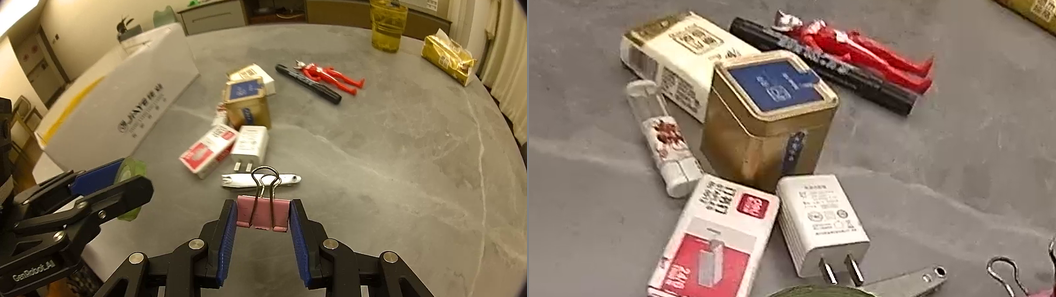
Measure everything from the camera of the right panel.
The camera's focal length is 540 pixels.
Input: How about the white charger plug at (823,223), does it exceed 8 cm across? Return a boolean.
Output: false
Input: Need the farther of the gold tin at (770,120) and the grey desk at (1042,133) from the camera. Answer in a sentence.
Output: Comparing the gold tin at (770,120) with the grey desk at (1042,133), the object at greater depth is the grey desk.
Input: Now determine: the white packet at (688,58) or the white charger plug at (823,223), which is farther from the camera? Answer in a sentence.
Output: Checking the white packet at (688,58) against the white charger plug at (823,223), the farther from the camera turns out to be the white packet.
Input: Q: distance between the grey desk at (1042,133) and the white packet at (688,58)? Answer in a sentence.
Output: The distance separating the grey desk at (1042,133) and the white packet at (688,58) is roughly 26.6 cm.
